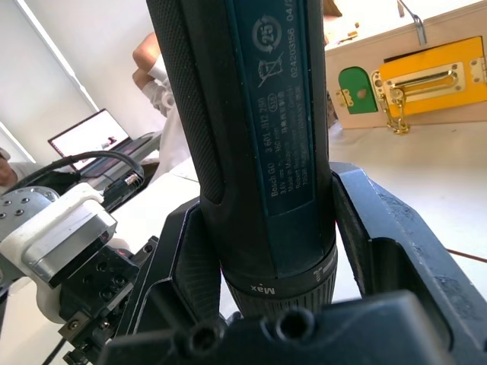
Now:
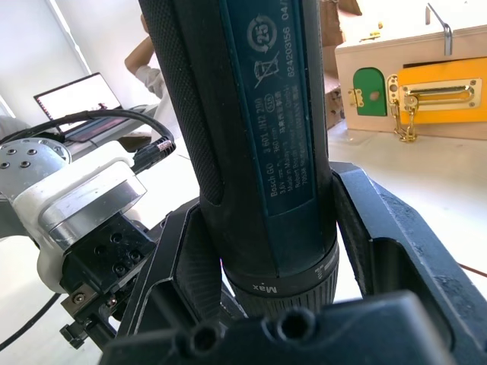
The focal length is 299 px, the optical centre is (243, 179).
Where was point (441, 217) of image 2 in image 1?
[439, 205]
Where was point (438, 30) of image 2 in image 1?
[411, 22]
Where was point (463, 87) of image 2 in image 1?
[446, 73]
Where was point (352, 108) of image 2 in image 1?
[343, 108]
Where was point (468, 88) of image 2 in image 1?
[451, 73]
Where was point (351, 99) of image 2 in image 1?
[340, 99]
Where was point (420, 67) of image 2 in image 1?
[400, 59]
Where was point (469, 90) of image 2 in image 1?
[452, 75]
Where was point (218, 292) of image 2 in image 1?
on the gripper
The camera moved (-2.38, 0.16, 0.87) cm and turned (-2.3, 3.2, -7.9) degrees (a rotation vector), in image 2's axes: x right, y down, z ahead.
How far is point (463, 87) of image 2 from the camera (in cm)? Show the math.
In image 1: (446, 73)
Lens distortion: too large to triangulate
Estimated depth: about 33.6 cm
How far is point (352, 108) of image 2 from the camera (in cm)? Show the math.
In image 1: (343, 108)
Lens distortion: small
With the camera's turn undone = (343, 108) rotated by (2.3, -3.2, 7.9) degrees = (335, 110)
Shift in x = 335 - 352 = -17 px
Pixels from centre = 335 - 243 = 92 px
Depth = (focal length * move right - pixels from centre * move ahead) / shift = (299 * (-2.38) - 92 * 0.87) / (-17) = (-711.62 - 80.04) / (-17) = -791.66 / (-17) = 46.6 cm
